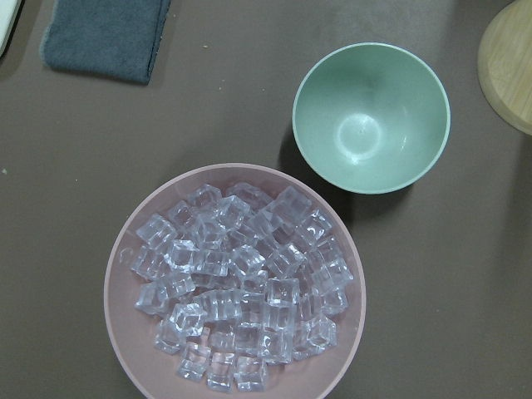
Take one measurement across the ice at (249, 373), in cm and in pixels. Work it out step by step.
Real size: about 2.8 cm
Edges: (234, 373), (268, 373)
Apparent size = 268 - 234 = 34 px
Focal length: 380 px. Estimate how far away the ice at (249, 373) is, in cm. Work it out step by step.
Distance from the camera = focal length * real size / apparent size = 380 * 2.8 / 34 = 31.3 cm
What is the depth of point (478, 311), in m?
0.363
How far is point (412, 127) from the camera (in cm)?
36.1
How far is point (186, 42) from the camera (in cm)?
41.5
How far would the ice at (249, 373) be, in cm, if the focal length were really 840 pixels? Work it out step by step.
Distance from the camera = focal length * real size / apparent size = 840 * 2.8 / 34 = 69.2 cm
